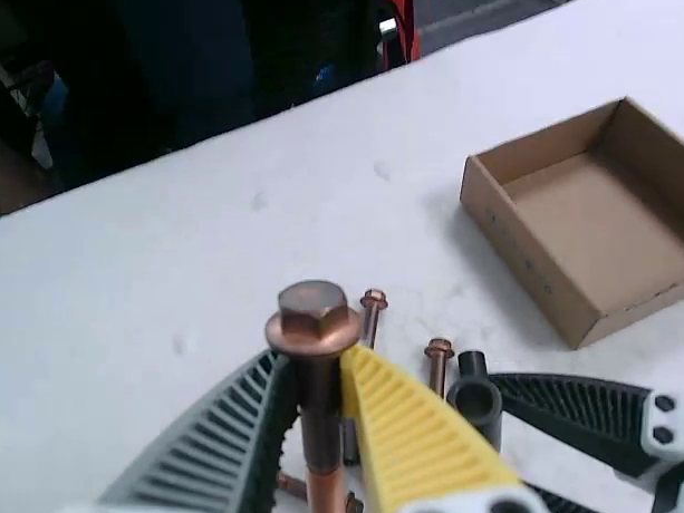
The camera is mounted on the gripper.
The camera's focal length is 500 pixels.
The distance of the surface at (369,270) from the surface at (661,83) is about 0.352 m.
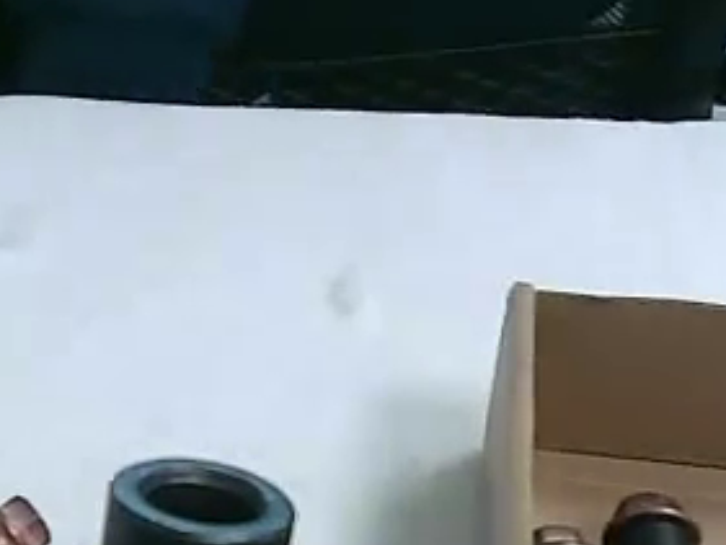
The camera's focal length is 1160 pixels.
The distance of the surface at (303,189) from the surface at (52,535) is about 0.196 m.
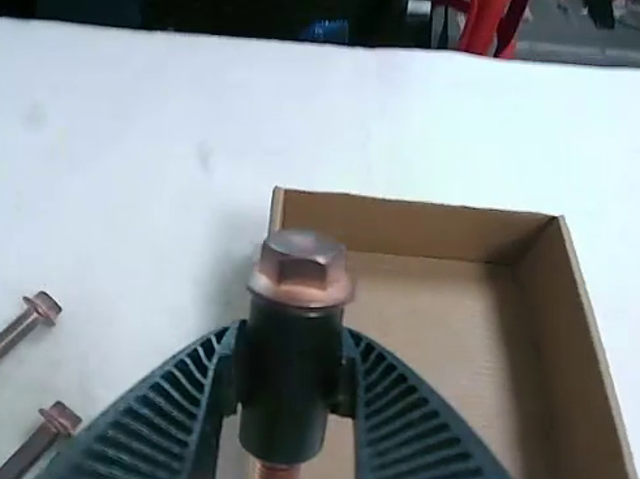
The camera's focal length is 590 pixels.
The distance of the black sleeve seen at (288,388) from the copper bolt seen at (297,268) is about 0.026 m.
